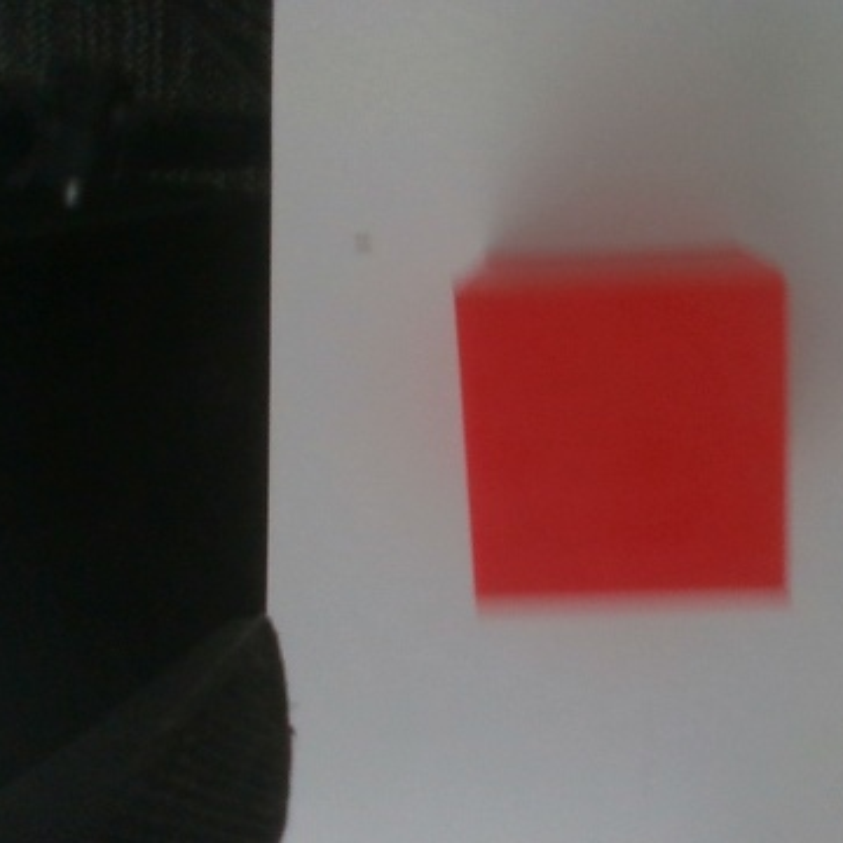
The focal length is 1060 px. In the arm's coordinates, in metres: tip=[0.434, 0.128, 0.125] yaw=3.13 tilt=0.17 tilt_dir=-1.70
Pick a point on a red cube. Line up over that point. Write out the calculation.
Red cube: pixel (626, 432)
Where the gripper would land: (598, 565)
Error right in the picture ≈ 0.005 m
Error up in the picture ≈ 0.021 m
Picture right, in the arm's axes = (cos(yaw), sin(yaw)) = (cos(3.13), sin(3.13)) = (-1.000, 0.012)
Picture up, in the arm's axes = (-sin(yaw), cos(yaw)) = (-0.012, -1.000)
Move = error right * picture right + error up * picture up = 0.005 * (-1.000, 0.012) + 0.021 * (-0.012, -1.000) = (-0.005, -0.021) m
Goal = tip + move = (0.434, 0.128) + (-0.005, -0.021) = (0.429, 0.107) m
Length of the move = sqrt((-0.005)^2 + (-0.021)^2) = 0.022 m
Lined up already (within 0.02 m)? 0.022 >= 0.02, so no
